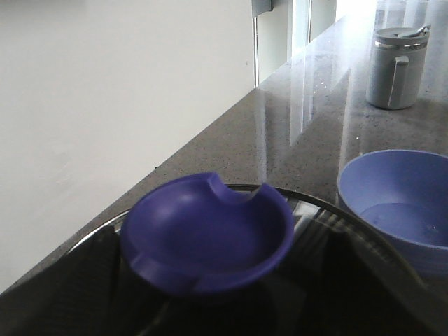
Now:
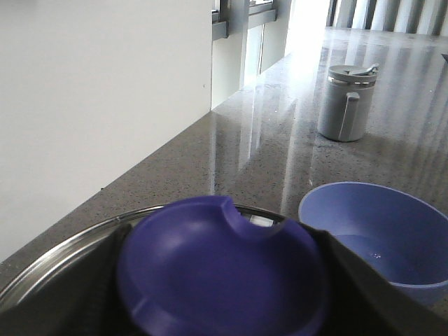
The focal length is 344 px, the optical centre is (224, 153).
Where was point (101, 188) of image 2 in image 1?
[155, 167]
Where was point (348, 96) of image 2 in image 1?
[397, 61]
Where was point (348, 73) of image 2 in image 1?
[397, 35]
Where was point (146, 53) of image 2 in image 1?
[187, 38]
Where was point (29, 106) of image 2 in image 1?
[87, 97]
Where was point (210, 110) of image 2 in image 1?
[254, 87]
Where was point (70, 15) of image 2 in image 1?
[115, 10]
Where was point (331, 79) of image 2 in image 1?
[378, 44]
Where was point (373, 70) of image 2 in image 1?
[424, 30]
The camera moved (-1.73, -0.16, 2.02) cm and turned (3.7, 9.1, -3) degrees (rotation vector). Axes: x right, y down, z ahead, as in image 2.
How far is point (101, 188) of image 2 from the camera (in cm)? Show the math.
Same point in image 1: (155, 167)
Lens distortion: small
With the camera's turn undone = (155, 167) rotated by (-3.7, -9.1, 3) degrees = (94, 185)
Shift in x = 94 - 101 = -7 px, too small to triangulate
Depth by eye ≈ 46.5 cm
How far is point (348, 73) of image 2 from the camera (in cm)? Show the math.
Same point in image 1: (397, 35)
Lens distortion: small
With the camera's turn undone = (397, 35) rotated by (-3.7, -9.1, 3) degrees = (335, 73)
Shift in x = 335 - 348 = -13 px
Pixels from centre = 335 - 224 = 111 px
Depth = (focal length × move right - pixels from centre × move ahead) / shift = (344 × (-1.73) - 111 × 2.02) / (-13) = (-595.12 - 224.22) / (-13) = -819.34 / (-13) = 63.0 cm
